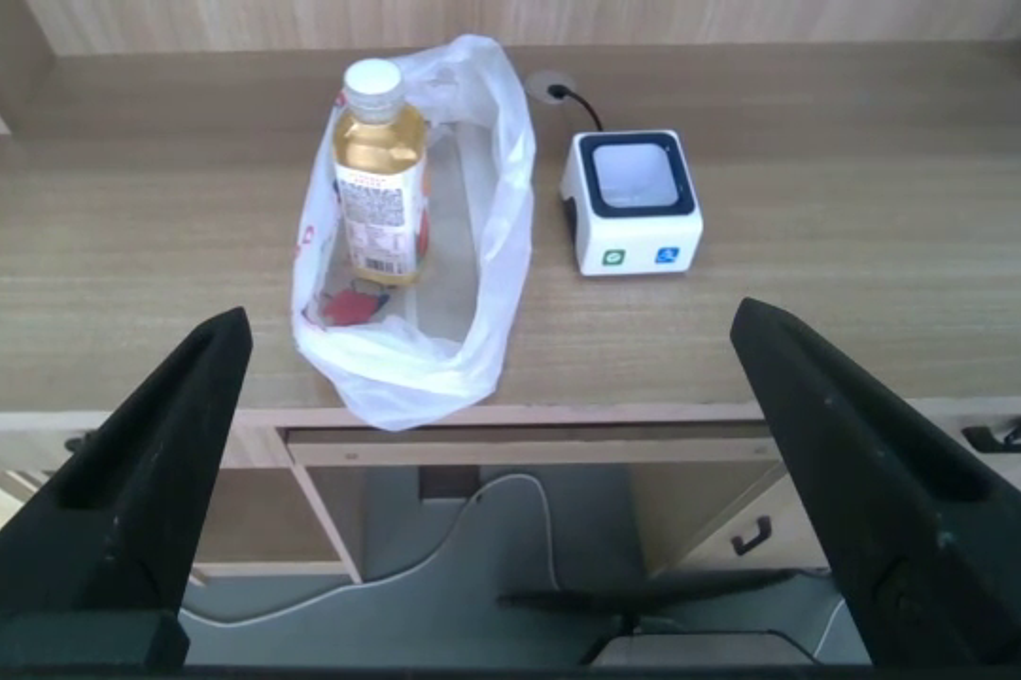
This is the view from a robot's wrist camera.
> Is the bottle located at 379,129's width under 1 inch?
no
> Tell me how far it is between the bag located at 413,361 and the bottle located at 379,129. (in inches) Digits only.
5.8
